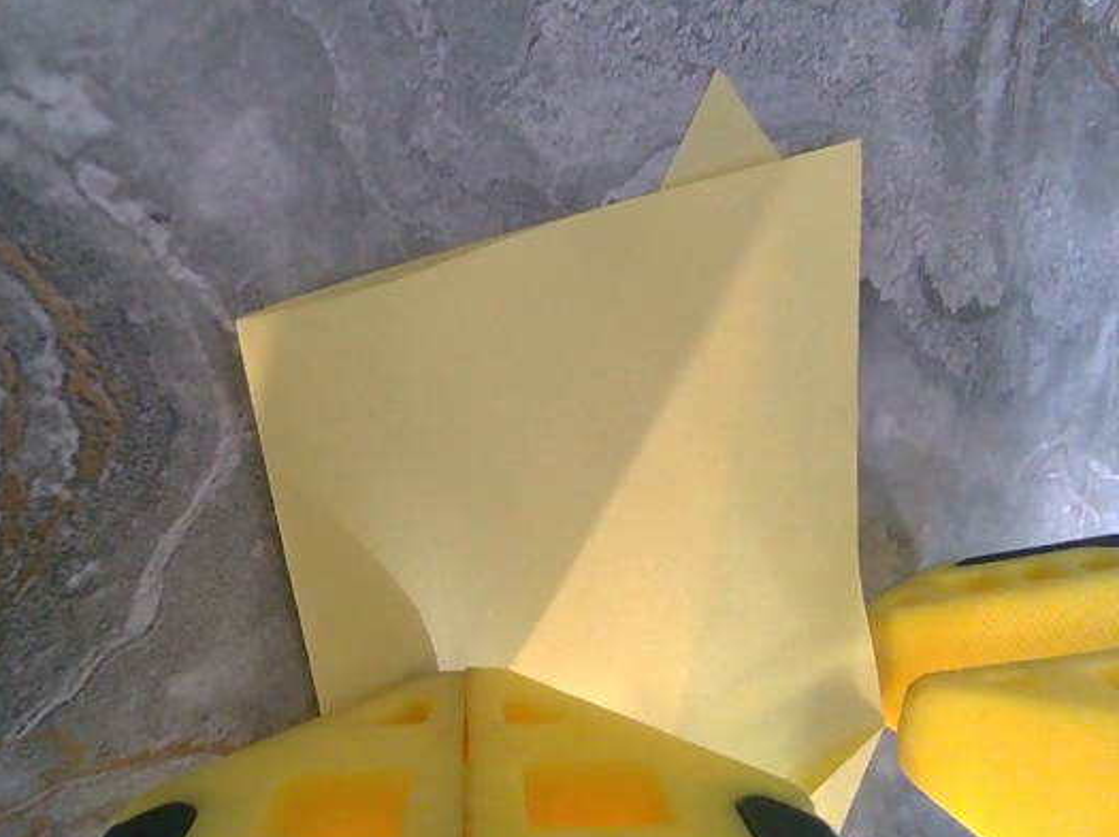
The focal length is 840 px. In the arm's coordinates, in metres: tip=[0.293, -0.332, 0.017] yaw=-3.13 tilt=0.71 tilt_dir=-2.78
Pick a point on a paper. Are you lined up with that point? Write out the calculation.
Paper: pixel (557, 444)
Where the gripper would land if lowered straight down: (454, 712)
Gap right in the image ≈ 0.014 m
Gap up in the image ≈ 0.030 m
Image right, in the arm's axes = (cos(yaw), sin(yaw)) = (cos(-3.13), sin(-3.13)) = (-1.000, -0.012)
Image up, in the arm's axes = (-sin(yaw), cos(yaw)) = (0.012, -1.000)
Move = gap right · image right + gap up · image up = 0.014 · (-1.000, -0.012) + 0.030 · (0.012, -1.000) = (-0.014, -0.030) m
Goal = tip + move = (0.293, -0.332) + (-0.014, -0.030) = (0.279, -0.362) m
Length of the move = √((-0.014)² + (-0.030)²) = 0.033 m
Lined up (within 0.02 m)? 0.033 ≥ 0.02, so no
